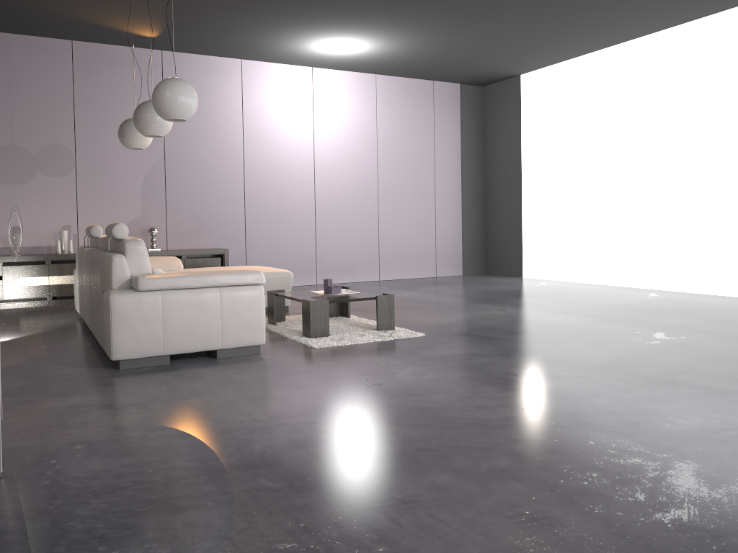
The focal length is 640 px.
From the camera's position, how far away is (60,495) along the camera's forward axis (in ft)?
6.44

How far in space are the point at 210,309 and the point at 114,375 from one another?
65 cm

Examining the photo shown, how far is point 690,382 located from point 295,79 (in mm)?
6722

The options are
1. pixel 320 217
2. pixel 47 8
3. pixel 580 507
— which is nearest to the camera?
pixel 580 507

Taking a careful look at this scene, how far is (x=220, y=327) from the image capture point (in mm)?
3937

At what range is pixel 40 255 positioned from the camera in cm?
686

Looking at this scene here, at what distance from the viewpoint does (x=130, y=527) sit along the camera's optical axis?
174cm

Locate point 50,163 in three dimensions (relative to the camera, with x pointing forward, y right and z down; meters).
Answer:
(7.26, -3.62, -0.93)

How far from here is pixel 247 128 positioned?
27.4ft

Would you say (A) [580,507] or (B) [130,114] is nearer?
(A) [580,507]

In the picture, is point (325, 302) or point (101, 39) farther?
point (101, 39)

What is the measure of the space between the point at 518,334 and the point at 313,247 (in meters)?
4.60

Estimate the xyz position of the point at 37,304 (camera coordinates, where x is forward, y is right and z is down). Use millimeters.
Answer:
(6853, -3563, 636)

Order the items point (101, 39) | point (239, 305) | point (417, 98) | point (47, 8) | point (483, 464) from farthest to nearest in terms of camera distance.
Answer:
point (417, 98), point (101, 39), point (47, 8), point (239, 305), point (483, 464)

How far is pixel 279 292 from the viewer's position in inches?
207

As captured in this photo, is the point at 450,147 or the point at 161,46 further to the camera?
the point at 450,147

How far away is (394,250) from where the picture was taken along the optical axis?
31.0 feet

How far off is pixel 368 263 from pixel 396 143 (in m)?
1.83

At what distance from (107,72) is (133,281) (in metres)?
4.68

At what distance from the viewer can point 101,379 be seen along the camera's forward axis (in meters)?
3.46

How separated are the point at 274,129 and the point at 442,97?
9.22ft

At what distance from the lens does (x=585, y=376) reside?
3.34 meters

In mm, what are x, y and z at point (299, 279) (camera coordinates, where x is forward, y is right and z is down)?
(8725, -951, 466)
